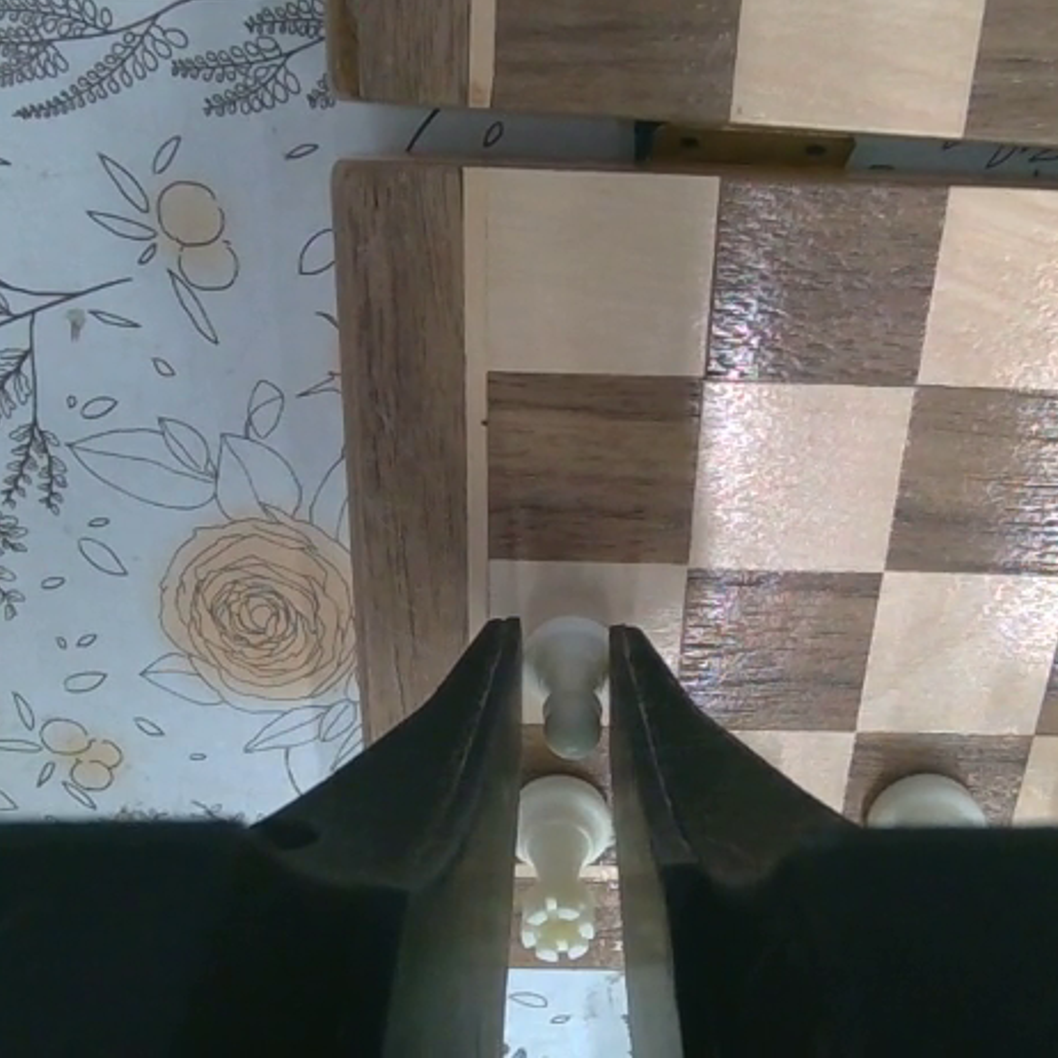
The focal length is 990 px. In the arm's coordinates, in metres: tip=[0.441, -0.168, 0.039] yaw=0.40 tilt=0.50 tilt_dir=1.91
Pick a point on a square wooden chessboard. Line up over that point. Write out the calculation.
Square wooden chessboard: pixel (988, 452)
Going straight down, the gripper lands at: (569, 626)
Error right in the picture ≈ 0.063 m
Error up in the picture ≈ 0.028 m
Picture right, in the arm's axes = (cos(yaw), sin(yaw)) = (cos(0.40), sin(0.40)) = (0.921, 0.389)
Picture up, in the arm's axes = (-sin(yaw), cos(yaw)) = (-0.389, 0.921)
Move = error right × picture right + error up × picture up = 0.063 × (0.921, 0.389) + 0.028 × (-0.389, 0.921) = (0.047, 0.050) m
New position = tip + move = (0.441, -0.168) + (0.047, 0.050) = (0.488, -0.118) m
Length of the move = √(0.047² + 0.050²) = 0.069 m
Lined up before moving (within 0.02 m)? 0.069 ≥ 0.02, so no
